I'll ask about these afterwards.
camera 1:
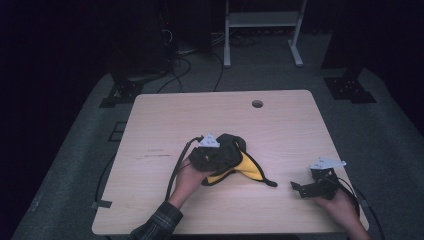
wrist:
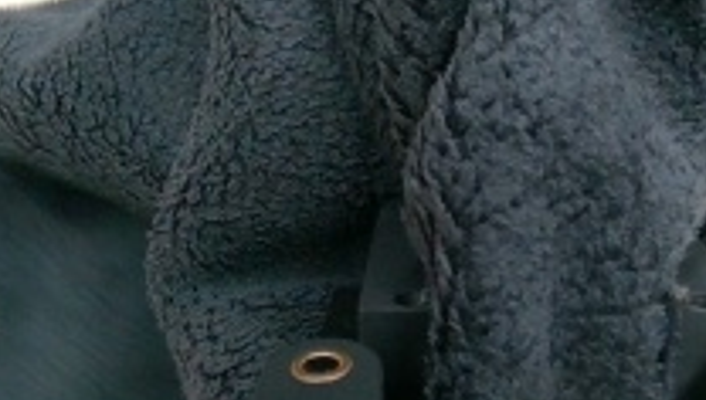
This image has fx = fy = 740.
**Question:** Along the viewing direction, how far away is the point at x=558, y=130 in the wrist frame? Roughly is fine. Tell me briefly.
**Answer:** That's 3 inches.

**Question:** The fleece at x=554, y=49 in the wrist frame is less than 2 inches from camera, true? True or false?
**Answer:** false

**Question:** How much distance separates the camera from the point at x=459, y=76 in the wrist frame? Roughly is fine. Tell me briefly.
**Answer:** Looks like 3 inches.

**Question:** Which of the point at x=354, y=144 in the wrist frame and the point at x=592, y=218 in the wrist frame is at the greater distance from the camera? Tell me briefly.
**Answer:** The point at x=354, y=144 in the wrist frame is further.

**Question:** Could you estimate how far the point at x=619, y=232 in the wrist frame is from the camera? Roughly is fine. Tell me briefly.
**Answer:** Depth: 3 inches.

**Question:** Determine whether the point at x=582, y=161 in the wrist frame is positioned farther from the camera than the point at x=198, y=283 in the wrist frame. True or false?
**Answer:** false

